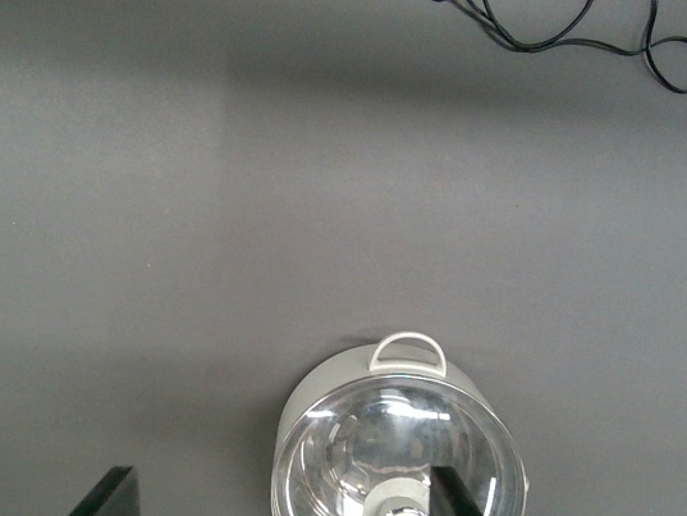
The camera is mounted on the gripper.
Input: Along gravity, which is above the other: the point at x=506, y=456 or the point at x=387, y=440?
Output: The point at x=506, y=456
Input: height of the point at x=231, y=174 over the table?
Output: 0.0 cm
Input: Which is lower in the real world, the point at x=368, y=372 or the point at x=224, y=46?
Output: The point at x=224, y=46
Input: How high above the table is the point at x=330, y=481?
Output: 4.7 cm
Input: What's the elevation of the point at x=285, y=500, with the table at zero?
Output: 12.6 cm
